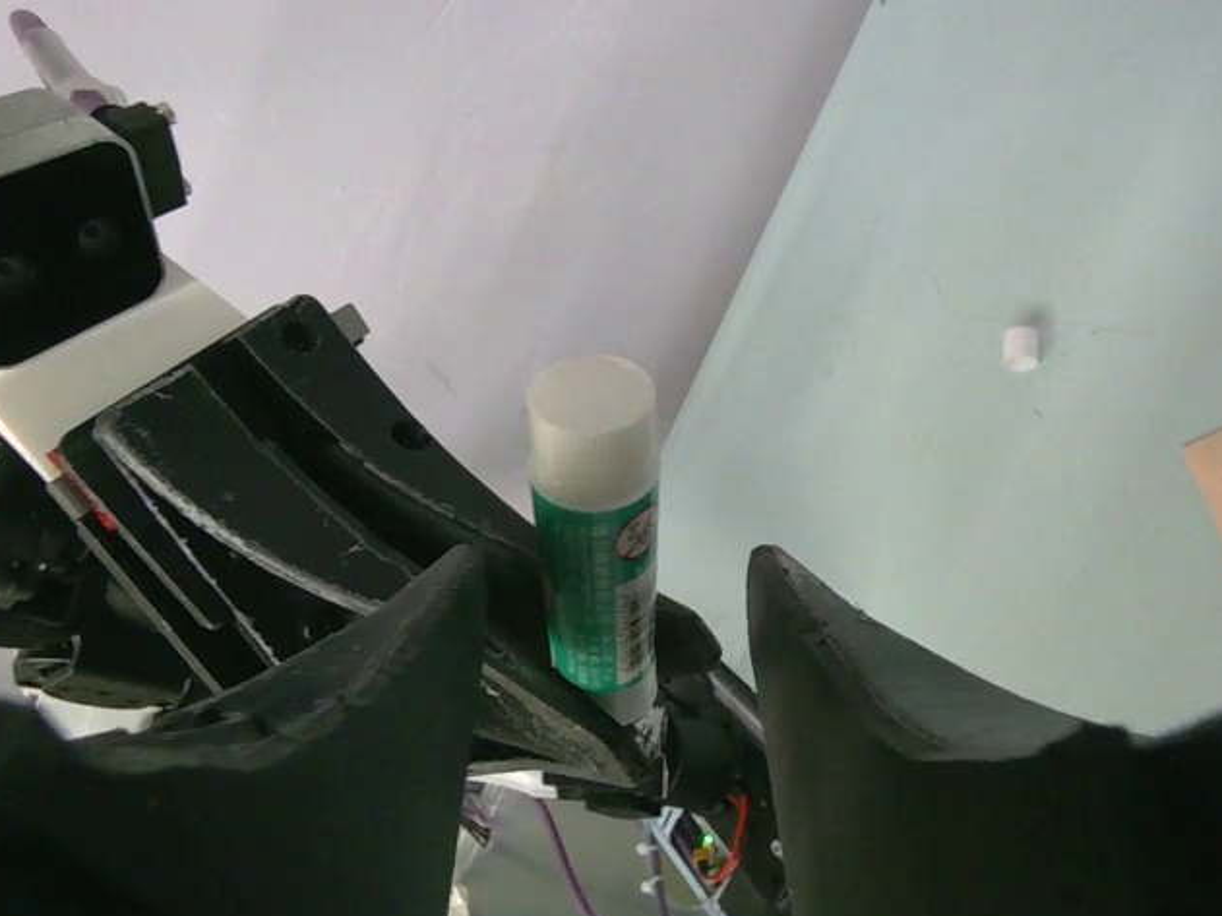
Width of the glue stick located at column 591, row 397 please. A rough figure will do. Approximately 0.02 metres
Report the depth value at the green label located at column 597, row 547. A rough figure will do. Approximately 0.13 metres
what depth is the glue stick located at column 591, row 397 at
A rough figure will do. Approximately 0.12 metres
